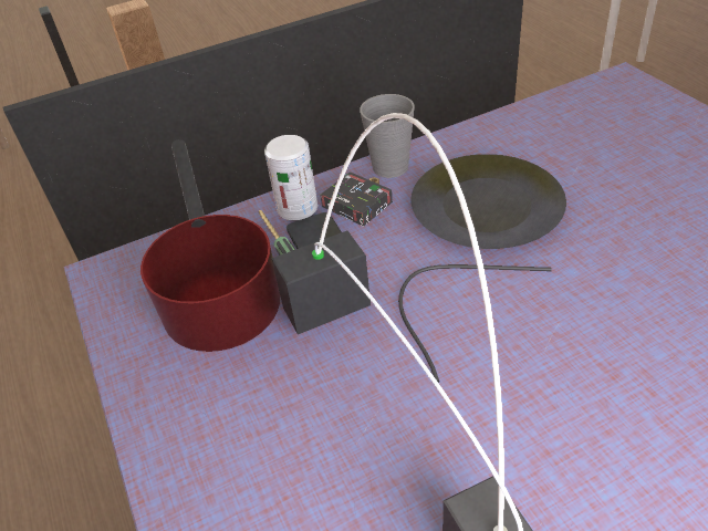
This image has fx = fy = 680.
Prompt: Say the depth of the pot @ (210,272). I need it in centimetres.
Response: It's roughly 99.4 cm from the lens.

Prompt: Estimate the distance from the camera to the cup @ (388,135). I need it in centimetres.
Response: 106.2 cm.

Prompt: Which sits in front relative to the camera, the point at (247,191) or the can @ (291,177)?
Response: the can @ (291,177)

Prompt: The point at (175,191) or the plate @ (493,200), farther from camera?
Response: Probably the point at (175,191).

